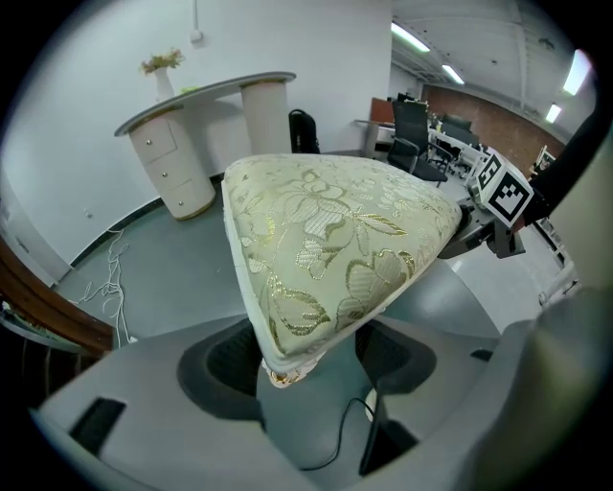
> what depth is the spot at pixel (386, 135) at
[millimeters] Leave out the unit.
1219
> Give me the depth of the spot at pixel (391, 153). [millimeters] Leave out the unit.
1241
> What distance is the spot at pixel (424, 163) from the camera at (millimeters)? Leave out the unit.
1192
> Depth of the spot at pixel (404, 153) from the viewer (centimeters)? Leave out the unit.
112.0
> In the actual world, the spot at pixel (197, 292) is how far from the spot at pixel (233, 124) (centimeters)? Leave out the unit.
133.5
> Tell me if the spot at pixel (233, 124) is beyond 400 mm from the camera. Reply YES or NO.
YES.
